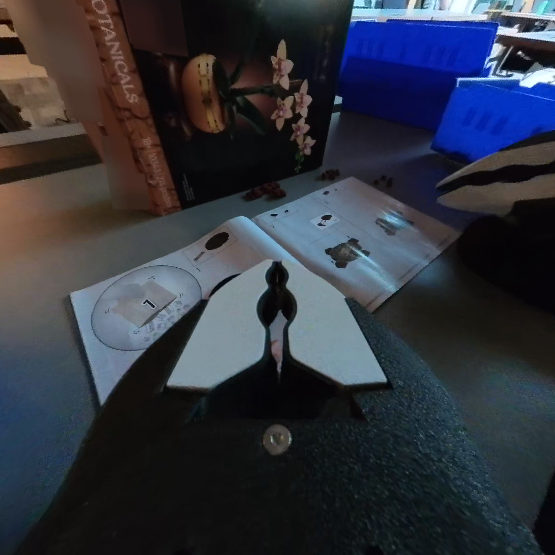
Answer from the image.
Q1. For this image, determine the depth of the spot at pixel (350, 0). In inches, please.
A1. 9.7 inches

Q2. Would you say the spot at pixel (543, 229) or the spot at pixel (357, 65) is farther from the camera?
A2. The spot at pixel (357, 65)

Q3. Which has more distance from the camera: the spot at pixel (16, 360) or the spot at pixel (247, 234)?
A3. The spot at pixel (247, 234)

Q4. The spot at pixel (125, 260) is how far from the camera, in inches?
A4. 9.4 inches

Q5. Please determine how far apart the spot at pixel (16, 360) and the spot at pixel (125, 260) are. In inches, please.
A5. 4.3 inches

